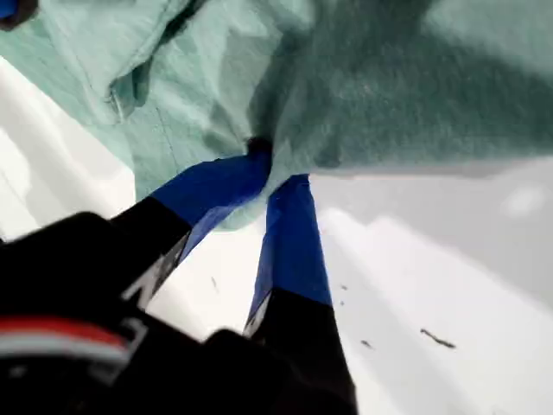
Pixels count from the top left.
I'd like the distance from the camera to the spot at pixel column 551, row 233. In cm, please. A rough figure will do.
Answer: 13 cm
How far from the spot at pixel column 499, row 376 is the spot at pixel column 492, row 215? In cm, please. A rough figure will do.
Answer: 7 cm
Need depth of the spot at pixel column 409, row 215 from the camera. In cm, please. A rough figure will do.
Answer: 16 cm
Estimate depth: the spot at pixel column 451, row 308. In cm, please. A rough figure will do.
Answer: 17 cm
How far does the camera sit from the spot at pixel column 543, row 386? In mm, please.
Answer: 157 mm
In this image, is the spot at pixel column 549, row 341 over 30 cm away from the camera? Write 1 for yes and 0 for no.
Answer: 0
